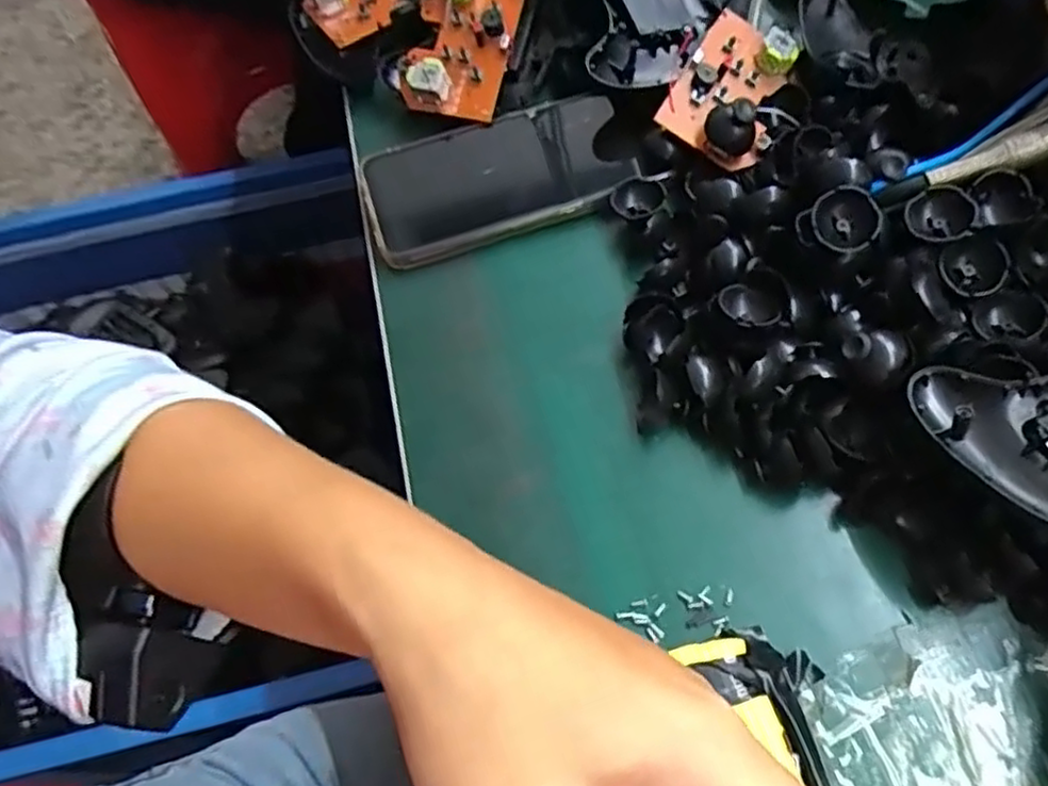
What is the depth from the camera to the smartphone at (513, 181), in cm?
39.5
